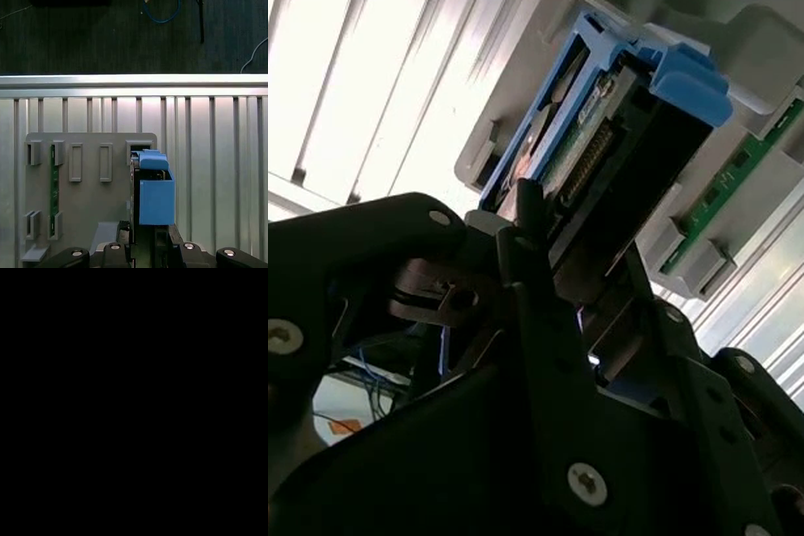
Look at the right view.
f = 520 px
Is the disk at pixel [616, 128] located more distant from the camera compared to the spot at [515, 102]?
No.
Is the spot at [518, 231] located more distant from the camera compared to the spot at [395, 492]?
Yes.
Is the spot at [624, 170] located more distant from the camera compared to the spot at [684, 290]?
No.
